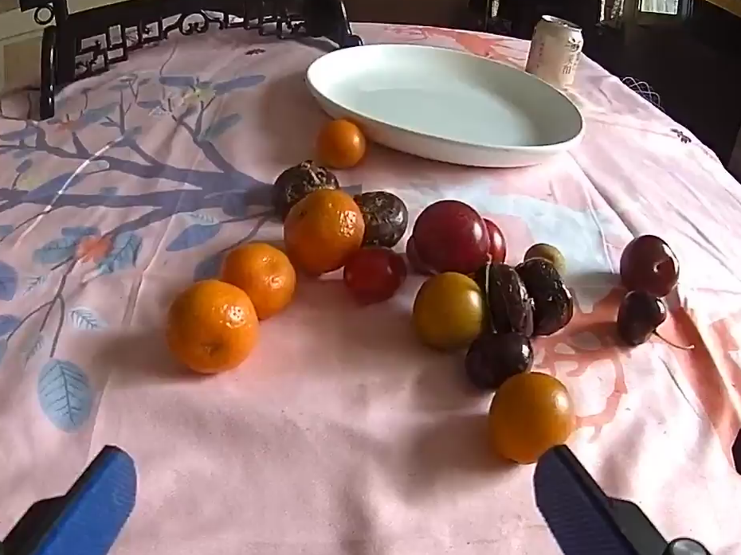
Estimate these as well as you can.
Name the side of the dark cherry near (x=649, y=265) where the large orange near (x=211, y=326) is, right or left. left
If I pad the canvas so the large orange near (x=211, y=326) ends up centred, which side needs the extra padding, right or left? left
